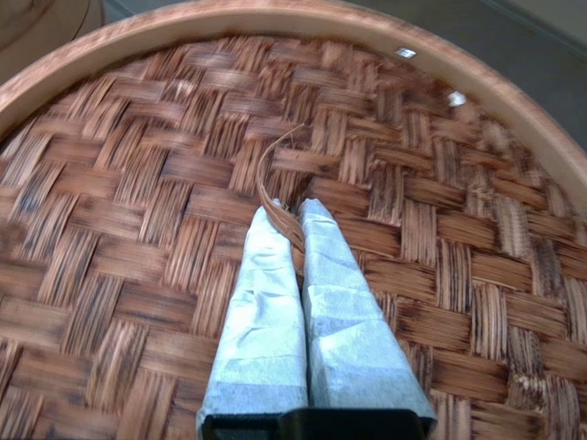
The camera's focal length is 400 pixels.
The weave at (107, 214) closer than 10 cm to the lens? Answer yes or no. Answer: no
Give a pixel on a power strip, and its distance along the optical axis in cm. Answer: There isn't a power strip in this view.
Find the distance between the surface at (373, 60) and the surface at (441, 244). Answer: approximately 9.5 cm
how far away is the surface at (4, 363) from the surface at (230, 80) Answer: approximately 14.1 cm
